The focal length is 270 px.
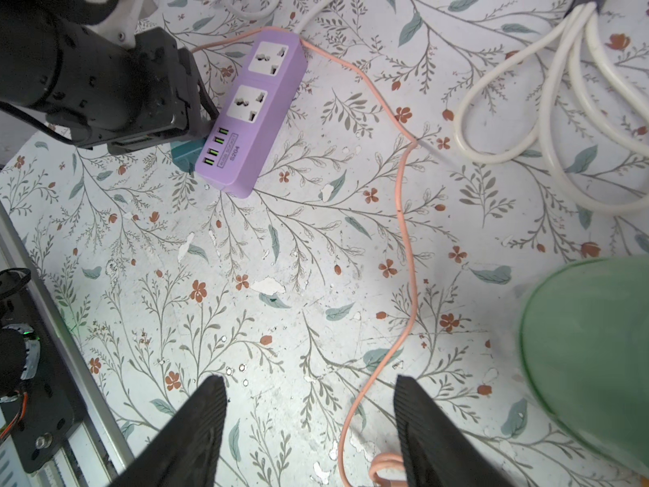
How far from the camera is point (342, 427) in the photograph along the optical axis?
0.213 m

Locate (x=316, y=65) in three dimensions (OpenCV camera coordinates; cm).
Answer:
(-0.9, -17.9, 29.0)

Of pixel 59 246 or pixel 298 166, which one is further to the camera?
pixel 59 246

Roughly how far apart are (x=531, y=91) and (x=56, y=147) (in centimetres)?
54.7

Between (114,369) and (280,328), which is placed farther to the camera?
(114,369)

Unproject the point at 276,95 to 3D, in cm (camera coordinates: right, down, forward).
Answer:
(-4.7, -13.4, 26.0)

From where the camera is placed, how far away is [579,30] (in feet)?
0.691

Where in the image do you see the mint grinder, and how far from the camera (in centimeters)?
[614, 370], 10.5 centimeters

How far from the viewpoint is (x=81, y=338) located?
274mm

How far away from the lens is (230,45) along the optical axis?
12.58 inches

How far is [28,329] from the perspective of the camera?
0.269 metres

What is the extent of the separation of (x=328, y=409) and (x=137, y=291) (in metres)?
0.218

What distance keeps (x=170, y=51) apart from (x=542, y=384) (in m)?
0.296

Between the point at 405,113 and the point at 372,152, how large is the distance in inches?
1.83

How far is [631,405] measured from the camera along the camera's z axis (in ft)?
0.334

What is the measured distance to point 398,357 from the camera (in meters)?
0.217

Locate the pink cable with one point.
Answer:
(403, 236)

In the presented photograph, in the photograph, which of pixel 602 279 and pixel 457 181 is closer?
pixel 602 279

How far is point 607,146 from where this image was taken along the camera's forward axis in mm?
221
